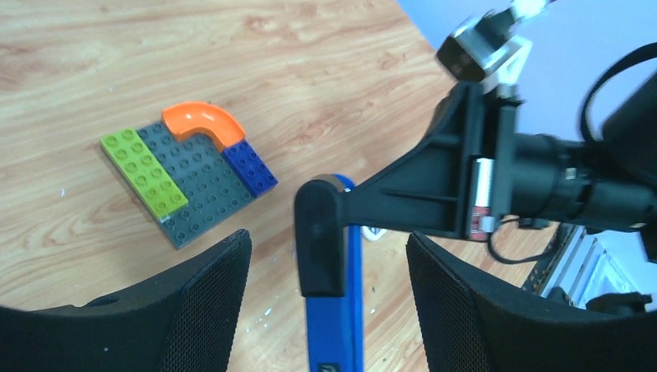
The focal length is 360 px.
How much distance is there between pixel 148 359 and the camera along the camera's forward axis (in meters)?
0.066

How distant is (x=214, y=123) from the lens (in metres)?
0.388

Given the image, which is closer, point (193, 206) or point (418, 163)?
point (418, 163)

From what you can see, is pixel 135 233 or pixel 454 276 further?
pixel 135 233

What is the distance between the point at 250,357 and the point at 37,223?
0.220 metres

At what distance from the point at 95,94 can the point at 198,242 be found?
0.191 meters

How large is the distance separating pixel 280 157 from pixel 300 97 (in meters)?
0.108

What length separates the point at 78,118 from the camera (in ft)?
1.151

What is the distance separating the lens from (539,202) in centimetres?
22.2

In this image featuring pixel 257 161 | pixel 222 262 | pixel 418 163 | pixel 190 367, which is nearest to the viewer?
pixel 190 367

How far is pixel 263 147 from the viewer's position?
0.437 meters

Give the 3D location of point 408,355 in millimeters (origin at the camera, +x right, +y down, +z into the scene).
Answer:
(92, 195, 405)

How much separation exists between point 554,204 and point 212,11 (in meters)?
0.480

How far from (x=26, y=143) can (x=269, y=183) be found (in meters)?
0.225

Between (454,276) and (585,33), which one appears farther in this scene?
(585,33)

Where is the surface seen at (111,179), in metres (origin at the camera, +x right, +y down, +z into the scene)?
(-0.210, -0.006, 0.341)

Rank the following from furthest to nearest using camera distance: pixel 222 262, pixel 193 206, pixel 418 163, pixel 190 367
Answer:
pixel 193 206 > pixel 418 163 > pixel 222 262 > pixel 190 367

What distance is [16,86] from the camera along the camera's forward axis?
1.109 feet

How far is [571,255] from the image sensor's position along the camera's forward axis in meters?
0.645

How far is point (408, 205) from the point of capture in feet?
0.747

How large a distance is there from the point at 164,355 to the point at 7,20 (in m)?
0.458

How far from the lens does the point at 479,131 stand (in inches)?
8.60

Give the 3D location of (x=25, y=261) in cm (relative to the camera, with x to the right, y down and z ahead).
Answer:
(-24.6, 6.1, 28.5)
